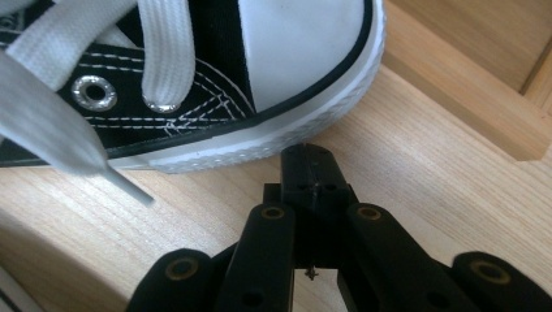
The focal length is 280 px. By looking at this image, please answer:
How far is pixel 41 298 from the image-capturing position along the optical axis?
11.0 centimetres

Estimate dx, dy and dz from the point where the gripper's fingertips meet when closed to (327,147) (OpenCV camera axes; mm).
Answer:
(14, -10, 14)

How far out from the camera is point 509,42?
0.13 meters

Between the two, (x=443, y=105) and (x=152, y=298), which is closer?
(x=152, y=298)

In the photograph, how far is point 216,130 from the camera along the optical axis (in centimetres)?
9.3

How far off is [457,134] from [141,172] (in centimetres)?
14.4

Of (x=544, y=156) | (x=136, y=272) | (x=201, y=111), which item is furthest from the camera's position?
(x=544, y=156)

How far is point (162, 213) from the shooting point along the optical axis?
117mm

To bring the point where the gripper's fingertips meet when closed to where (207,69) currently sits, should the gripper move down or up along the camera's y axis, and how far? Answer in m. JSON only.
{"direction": "up", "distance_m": 0.035}

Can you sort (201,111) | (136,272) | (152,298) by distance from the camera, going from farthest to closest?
(136,272) > (201,111) > (152,298)

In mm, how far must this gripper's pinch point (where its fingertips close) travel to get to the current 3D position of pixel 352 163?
30

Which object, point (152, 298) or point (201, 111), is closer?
point (152, 298)

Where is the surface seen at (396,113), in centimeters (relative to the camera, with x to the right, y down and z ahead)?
(5.6, -1.9, 13.1)

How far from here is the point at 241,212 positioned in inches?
4.75

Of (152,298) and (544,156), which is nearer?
(152,298)

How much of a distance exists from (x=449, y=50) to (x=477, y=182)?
2.47 inches

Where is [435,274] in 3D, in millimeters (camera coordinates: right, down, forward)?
(30, 22, 52)

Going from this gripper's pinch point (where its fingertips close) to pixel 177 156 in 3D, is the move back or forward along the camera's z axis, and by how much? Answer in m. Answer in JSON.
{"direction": "back", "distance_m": 0.017}

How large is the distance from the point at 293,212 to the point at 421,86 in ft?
0.32

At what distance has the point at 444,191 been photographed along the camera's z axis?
13.0 centimetres

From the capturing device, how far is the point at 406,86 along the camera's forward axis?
13.2 cm

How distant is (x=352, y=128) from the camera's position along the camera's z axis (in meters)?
0.13

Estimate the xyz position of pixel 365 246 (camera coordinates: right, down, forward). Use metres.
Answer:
(0.020, 0.020, 0.062)

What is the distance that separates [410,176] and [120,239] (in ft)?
0.42

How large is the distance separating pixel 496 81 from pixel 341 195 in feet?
0.34

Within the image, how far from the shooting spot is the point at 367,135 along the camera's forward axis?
0.422 ft
